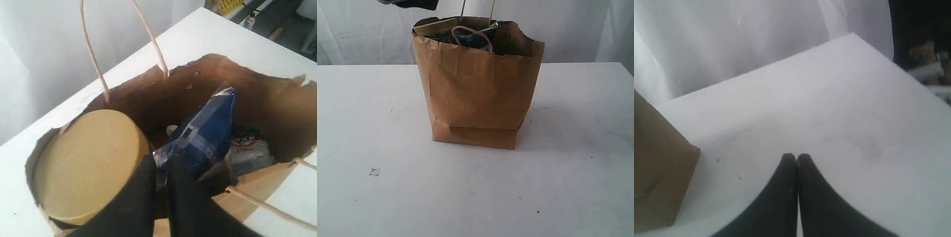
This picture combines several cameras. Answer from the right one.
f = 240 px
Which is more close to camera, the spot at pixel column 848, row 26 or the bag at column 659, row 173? The bag at column 659, row 173.
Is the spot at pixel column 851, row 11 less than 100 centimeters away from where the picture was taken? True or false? True.
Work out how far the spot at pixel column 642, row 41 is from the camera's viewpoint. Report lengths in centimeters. 68.0 centimeters.
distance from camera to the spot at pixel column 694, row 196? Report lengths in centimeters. 38.2 centimeters.
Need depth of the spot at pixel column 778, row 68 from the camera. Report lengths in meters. 0.655 meters.
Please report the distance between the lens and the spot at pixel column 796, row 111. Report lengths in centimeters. 47.9 centimeters.
